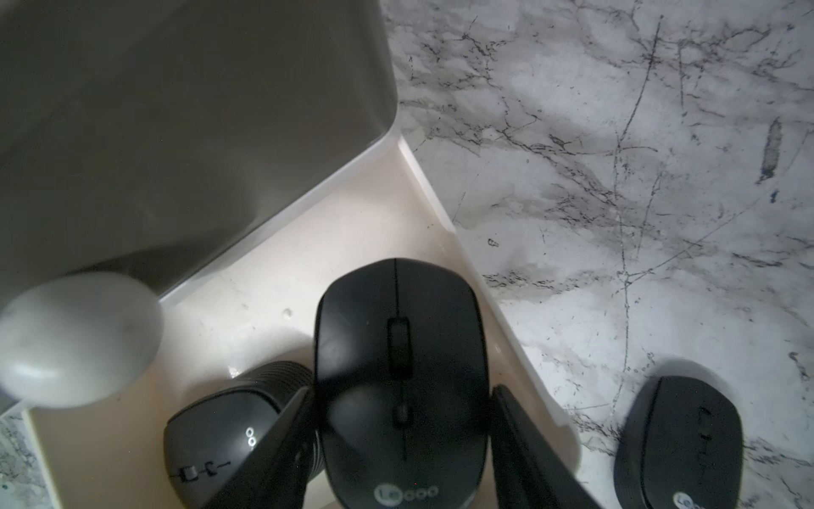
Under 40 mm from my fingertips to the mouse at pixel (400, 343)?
yes
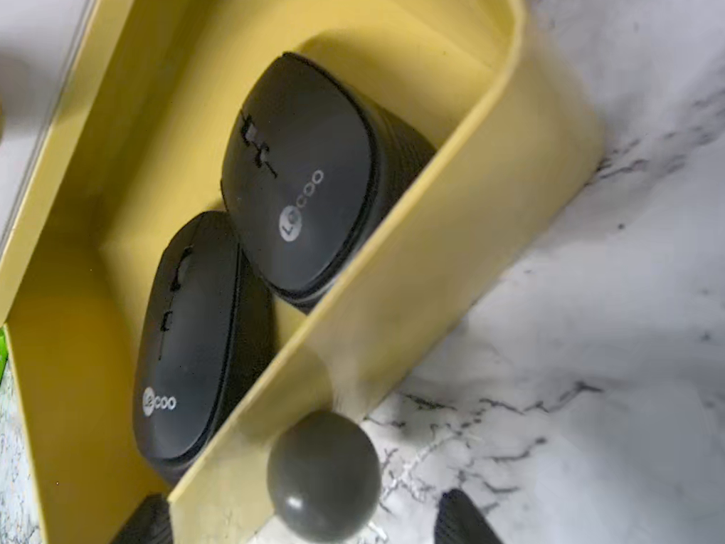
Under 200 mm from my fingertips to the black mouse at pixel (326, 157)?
yes
